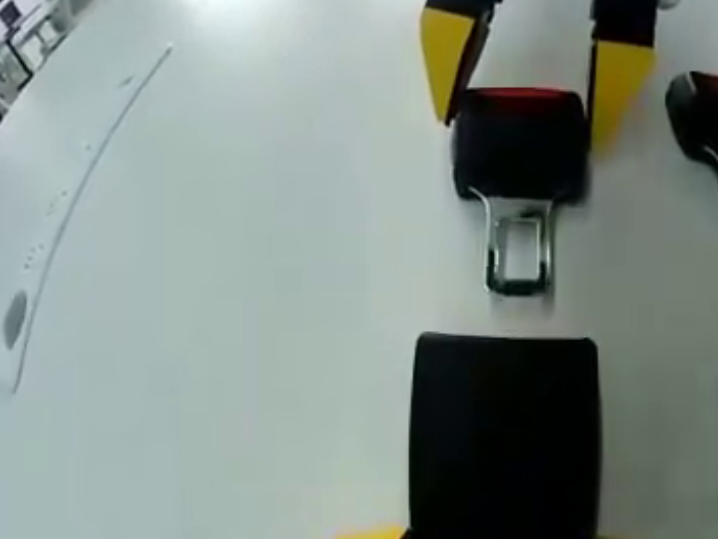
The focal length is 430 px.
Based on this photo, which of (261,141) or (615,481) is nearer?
(615,481)

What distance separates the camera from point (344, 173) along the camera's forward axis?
0.614 feet

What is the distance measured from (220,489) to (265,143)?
15.9cm

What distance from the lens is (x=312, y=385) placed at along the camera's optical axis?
0.148 metres

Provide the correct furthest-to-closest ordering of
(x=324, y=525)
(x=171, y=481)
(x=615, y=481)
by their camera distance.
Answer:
(x=171, y=481)
(x=324, y=525)
(x=615, y=481)

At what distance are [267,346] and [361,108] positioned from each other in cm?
12.1

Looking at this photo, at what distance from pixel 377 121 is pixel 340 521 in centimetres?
16.9

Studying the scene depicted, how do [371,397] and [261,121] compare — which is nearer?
[371,397]

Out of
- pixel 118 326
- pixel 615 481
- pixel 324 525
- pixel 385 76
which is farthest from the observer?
pixel 385 76

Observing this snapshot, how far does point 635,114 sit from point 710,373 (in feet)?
0.413

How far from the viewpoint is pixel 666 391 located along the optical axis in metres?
0.110

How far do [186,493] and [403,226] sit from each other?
0.442 ft

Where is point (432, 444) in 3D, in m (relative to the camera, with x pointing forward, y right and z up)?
(0.099, 0.017, -0.043)

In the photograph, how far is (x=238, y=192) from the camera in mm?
202

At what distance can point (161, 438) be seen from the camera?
0.158 metres

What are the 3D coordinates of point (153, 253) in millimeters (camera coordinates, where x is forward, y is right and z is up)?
(204, -107, 12)

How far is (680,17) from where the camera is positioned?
0.197m

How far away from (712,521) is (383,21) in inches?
12.04

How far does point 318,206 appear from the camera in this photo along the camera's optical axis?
0.183m

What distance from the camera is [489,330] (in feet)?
0.452

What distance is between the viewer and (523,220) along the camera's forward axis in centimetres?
14.8

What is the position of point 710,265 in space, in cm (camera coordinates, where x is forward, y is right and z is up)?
(12.3, 13.0, 0.6)
